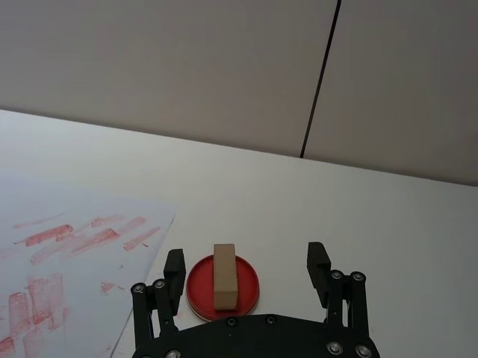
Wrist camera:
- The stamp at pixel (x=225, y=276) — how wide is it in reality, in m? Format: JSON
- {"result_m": 0.019}
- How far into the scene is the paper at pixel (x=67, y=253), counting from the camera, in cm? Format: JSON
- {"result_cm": 28.4}
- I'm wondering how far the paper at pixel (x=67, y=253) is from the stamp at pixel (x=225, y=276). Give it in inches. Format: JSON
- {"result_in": 6.4}
